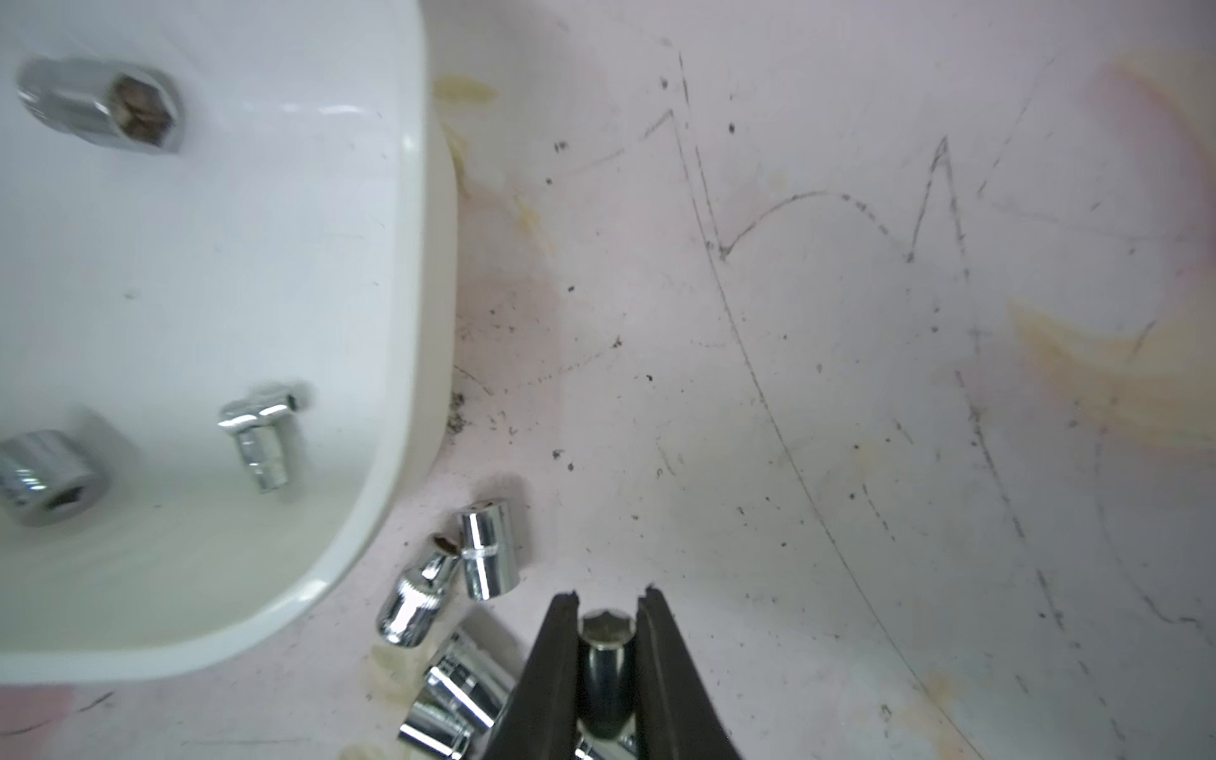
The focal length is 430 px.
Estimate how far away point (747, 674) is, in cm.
14.8
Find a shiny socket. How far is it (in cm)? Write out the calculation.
Pixel: (487, 539)
Opposite edges: (461, 553), (514, 546)
Apparent size = √((514 − 461)² + (553 − 546)²) = 53 px
Real size ≈ 1.7 cm
Depth = focal length × real size ÷ apparent size = 430 × 1.7 ÷ 53 = 13.8 cm
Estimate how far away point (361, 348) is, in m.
0.149
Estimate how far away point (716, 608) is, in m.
0.150
